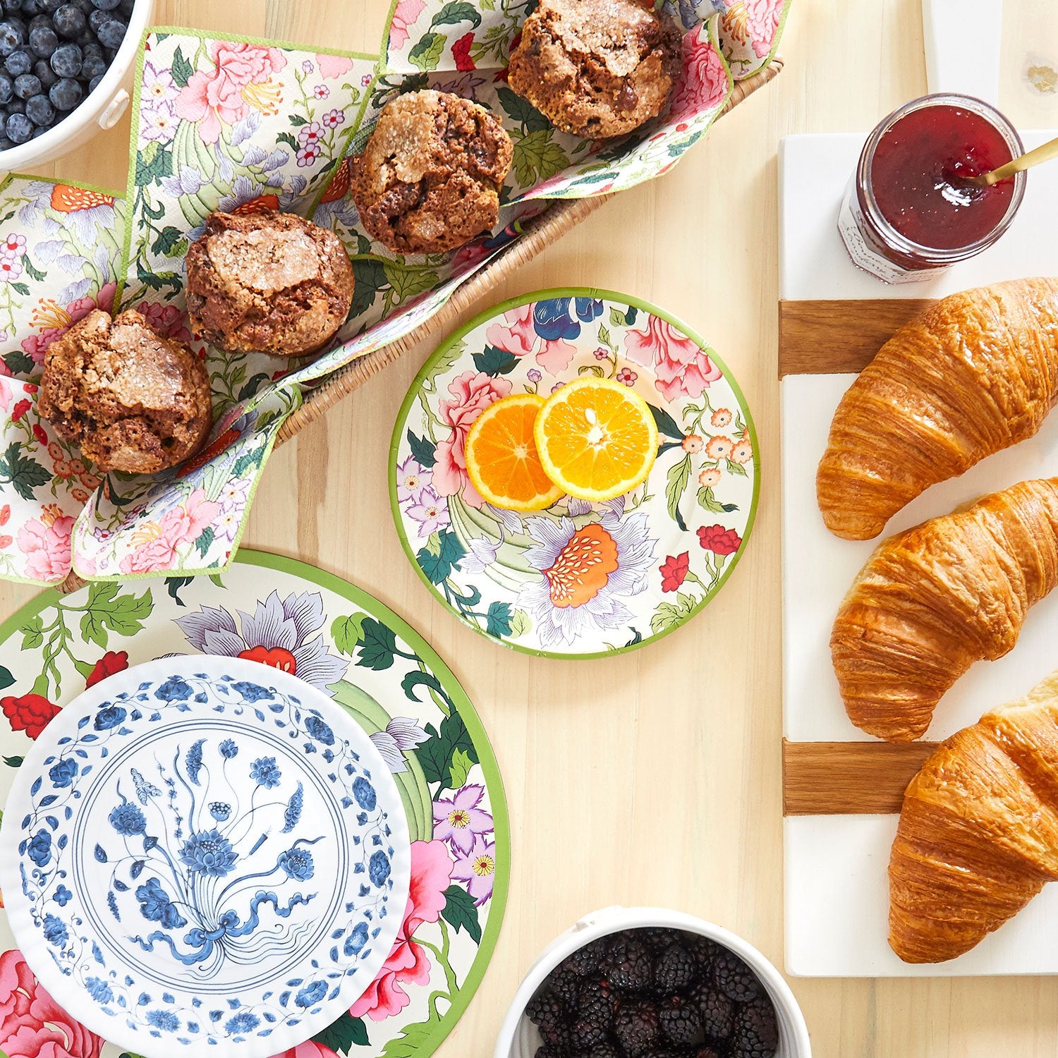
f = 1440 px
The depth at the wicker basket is 71.3 cm.
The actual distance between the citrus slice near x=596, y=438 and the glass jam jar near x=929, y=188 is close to 20.9 cm.
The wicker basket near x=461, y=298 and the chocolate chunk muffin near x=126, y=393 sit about 17.1 cm from each other.
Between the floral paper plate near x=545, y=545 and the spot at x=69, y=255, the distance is 28.8 cm.
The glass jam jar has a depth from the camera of 72.0 cm.
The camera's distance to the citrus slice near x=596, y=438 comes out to 75.1 cm.
